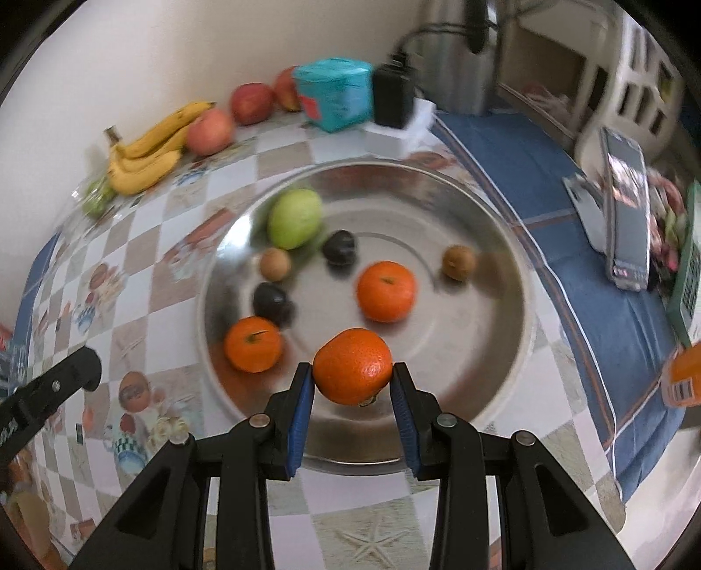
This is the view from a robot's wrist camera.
Give me the range from the camera to the metal plate at 463,343.
A. 16.9 centimeters B. 30.2 centimeters
-> A
I want to know how far the brown fruit at 458,258 is from the camera.
A. 17.2 centimeters B. 28.8 centimeters
-> A
Straight-line distance, the metal plate at 463,343 to the teal box at 334,87?
A. 16.4 centimeters B. 9.4 centimeters C. 28.9 centimeters
-> C
Test: the orange at 351,367 width greater than 5.8 centimeters?
A. No B. Yes
-> A
Need the closer of the orange at 351,367 and the teal box at 334,87 to the camera.
A. the orange B. the teal box
-> A
Calculate the distance from the brown fruit at 458,258 to the orange at 351,367.
A. 21.1 centimeters B. 3.4 centimeters C. 11.5 centimeters D. 6.2 centimeters
-> C
